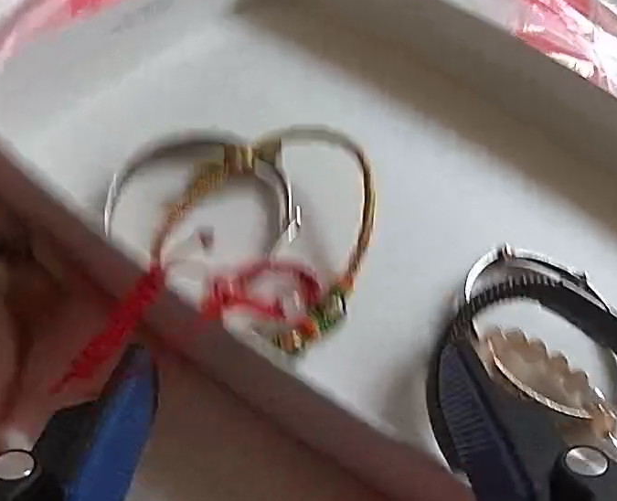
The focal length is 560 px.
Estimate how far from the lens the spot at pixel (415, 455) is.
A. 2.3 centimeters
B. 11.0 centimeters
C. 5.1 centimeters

B. 11.0 centimeters

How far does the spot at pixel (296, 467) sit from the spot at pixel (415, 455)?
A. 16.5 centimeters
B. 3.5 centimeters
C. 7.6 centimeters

B. 3.5 centimeters

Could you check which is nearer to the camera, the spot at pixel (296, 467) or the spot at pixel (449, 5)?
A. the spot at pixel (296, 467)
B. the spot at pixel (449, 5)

A. the spot at pixel (296, 467)

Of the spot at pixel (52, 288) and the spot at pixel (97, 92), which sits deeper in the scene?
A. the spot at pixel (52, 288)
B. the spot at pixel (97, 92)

B. the spot at pixel (97, 92)

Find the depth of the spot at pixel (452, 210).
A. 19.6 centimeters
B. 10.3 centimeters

A. 19.6 centimeters

